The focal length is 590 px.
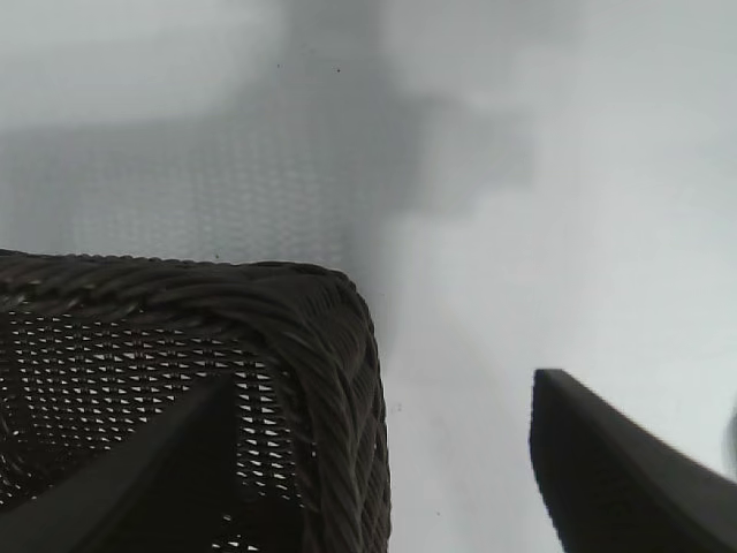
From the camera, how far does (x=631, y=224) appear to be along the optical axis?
0.275 metres

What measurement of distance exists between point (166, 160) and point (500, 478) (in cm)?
26.5

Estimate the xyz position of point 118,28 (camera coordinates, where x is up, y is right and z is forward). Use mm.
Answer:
(148, -160, 374)

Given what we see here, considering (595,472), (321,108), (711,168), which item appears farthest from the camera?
(321,108)

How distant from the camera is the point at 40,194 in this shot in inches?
15.79

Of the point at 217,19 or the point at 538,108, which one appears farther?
the point at 217,19

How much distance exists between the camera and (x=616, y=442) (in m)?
0.088

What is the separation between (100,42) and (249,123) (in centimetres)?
12.3

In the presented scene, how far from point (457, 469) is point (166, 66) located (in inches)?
11.38

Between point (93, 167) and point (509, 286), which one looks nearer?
point (509, 286)

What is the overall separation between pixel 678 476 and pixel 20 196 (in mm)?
439

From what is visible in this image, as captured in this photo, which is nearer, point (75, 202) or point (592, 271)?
point (592, 271)

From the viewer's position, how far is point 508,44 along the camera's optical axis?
291 millimetres

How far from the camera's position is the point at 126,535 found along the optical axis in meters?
0.072

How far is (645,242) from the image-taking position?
0.274 metres

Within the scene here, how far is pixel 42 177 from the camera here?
0.398m

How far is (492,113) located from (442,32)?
0.161 feet

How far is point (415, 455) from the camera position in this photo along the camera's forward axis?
0.317 meters

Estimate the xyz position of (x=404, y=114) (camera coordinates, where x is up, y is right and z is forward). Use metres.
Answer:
(0.078, 0.017, 0.310)

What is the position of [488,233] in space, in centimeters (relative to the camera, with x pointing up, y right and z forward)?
(1.5, 5.9, 29.8)

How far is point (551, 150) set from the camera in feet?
0.938

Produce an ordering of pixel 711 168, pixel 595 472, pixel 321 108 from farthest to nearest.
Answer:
pixel 321 108 > pixel 711 168 > pixel 595 472

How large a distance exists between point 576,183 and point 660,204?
38mm
